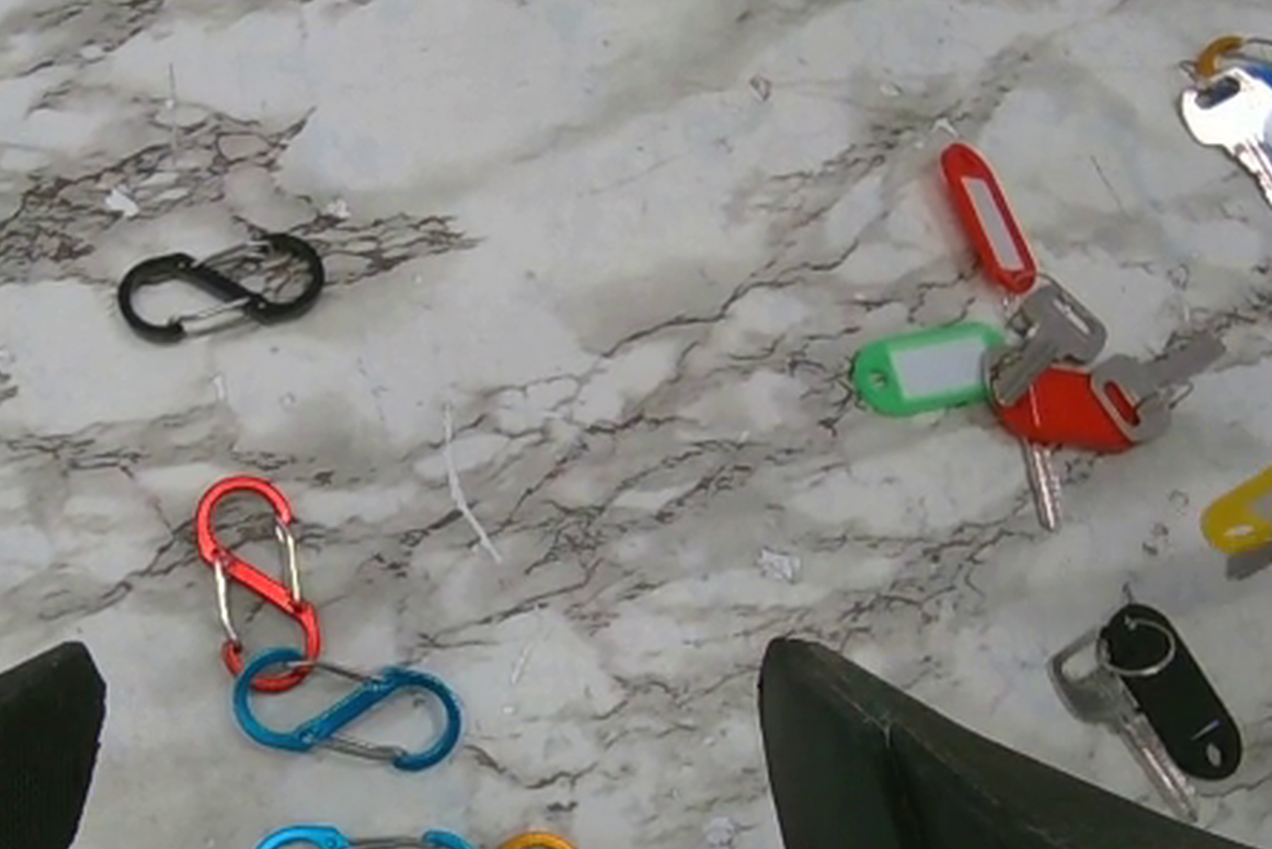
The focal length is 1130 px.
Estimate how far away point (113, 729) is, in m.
0.25
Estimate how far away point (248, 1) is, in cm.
31.3
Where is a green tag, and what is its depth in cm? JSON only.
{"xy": [925, 369], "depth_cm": 30.7}
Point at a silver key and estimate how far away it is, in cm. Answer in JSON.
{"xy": [1227, 110], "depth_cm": 34.9}
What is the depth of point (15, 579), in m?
0.26
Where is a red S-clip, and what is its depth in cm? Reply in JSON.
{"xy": [997, 237], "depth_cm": 32.2}
